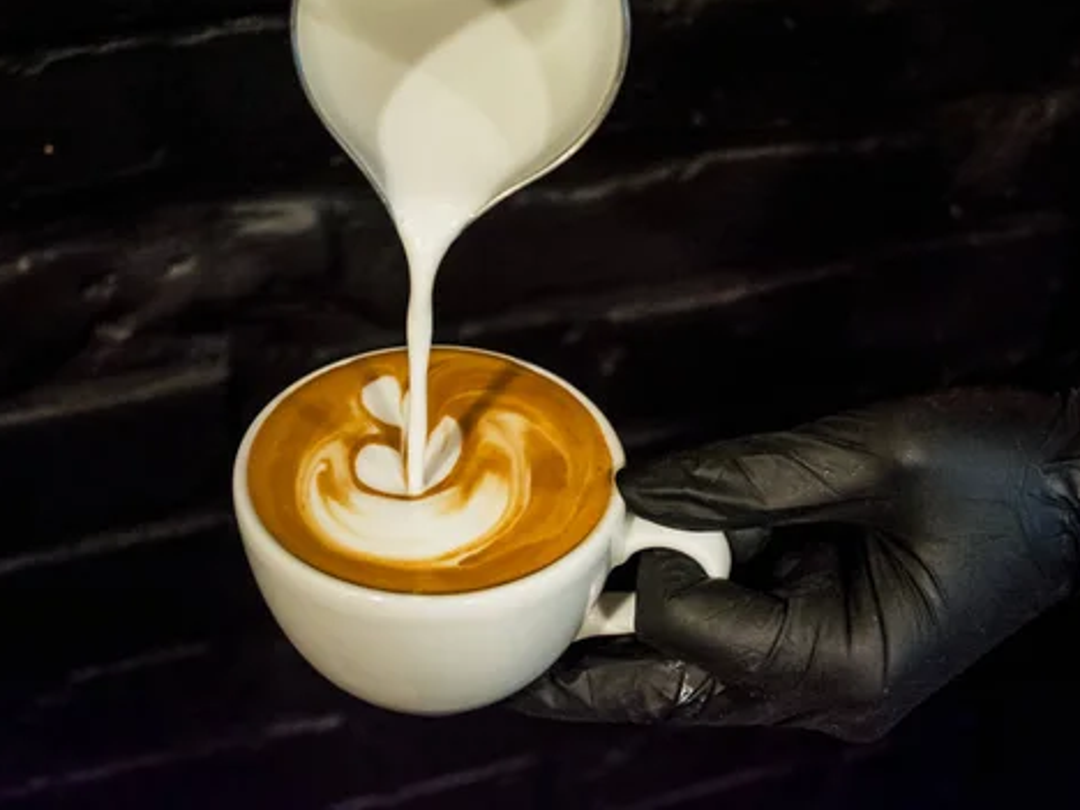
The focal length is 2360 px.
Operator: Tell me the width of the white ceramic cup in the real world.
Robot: Best guess: 11.1 cm.
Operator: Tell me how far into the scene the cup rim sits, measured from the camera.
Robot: Maybe 56.1 cm.
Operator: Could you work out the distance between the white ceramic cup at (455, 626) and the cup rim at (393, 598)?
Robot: Close to 1.7 cm.
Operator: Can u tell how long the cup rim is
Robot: Looks like 9.5 cm.
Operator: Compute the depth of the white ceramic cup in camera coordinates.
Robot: It's 56.5 cm away.
